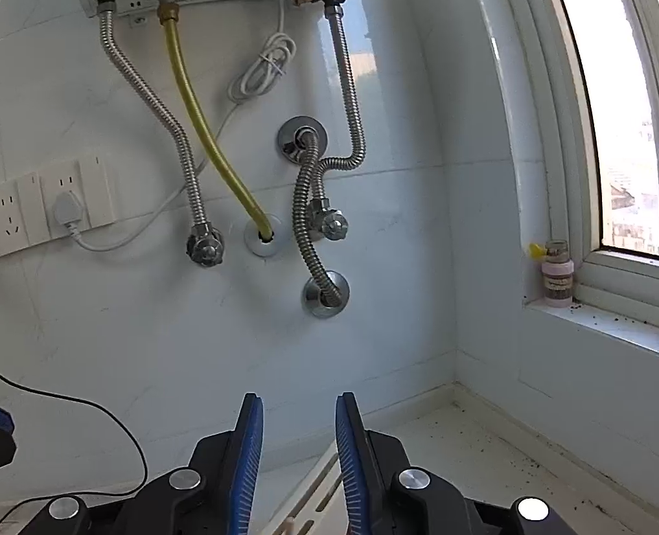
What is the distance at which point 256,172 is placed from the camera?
0.49 m

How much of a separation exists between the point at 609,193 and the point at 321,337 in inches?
17.68

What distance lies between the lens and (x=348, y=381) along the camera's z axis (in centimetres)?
58.1

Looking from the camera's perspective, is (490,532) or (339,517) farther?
(339,517)

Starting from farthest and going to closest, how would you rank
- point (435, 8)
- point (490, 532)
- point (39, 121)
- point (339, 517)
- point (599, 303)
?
point (435, 8) → point (599, 303) → point (39, 121) → point (339, 517) → point (490, 532)

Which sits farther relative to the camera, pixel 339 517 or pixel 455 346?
pixel 455 346

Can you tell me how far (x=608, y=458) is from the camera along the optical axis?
355 mm

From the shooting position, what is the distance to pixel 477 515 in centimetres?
7.1

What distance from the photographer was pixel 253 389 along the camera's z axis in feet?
1.74

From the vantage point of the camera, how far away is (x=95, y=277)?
431mm

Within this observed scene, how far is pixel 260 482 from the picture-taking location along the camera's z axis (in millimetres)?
515

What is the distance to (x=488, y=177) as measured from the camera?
1.645 ft

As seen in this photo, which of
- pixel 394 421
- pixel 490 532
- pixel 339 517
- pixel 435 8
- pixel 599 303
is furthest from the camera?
pixel 394 421

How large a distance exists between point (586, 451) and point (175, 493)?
0.52 meters

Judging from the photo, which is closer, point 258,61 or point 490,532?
point 490,532

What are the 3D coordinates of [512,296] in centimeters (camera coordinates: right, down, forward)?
(25.1, 3.4, 50.5)

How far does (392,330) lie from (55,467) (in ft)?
1.84

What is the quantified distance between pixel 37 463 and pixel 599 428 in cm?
77.1

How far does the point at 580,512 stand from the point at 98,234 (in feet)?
2.26

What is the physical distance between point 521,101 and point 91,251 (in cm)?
57.5

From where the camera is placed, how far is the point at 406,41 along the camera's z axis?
1.759ft

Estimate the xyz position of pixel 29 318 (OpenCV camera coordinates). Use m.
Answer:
(-0.382, 0.056, 0.401)

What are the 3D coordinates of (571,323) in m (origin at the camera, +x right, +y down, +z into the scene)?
(0.291, 0.059, 0.411)
